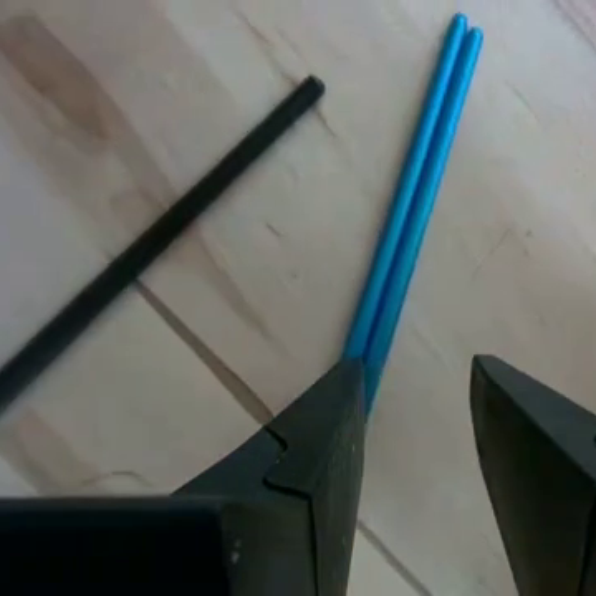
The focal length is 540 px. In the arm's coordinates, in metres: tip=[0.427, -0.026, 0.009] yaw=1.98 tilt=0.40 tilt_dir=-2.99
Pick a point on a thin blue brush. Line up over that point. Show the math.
Thin blue brush: pixel (411, 240)
Where the gripper would land: (416, 379)
Gap right in the picture ≈ -0.001 m
Gap up in the picture ≈ 0.032 m
Picture right, in the arm's axes = (cos(yaw), sin(yaw)) = (cos(1.98), sin(1.98)) = (-0.398, 0.917)
Picture up, in the arm's axes = (-sin(yaw), cos(yaw)) = (-0.917, -0.398)
Move = gap right * picture right + gap up * picture up = -0.001 * (-0.398, 0.917) + 0.032 * (-0.917, -0.398) = (-0.029, -0.014) m
New position = tip + move = (0.427, -0.026) + (-0.029, -0.014) = (0.398, -0.040) m
Distance to move = sqrt((-0.029)^2 + (-0.014)^2) = 0.032 m
Lined up to begin with (within 0.02 m)? 0.032 >= 0.02, so no
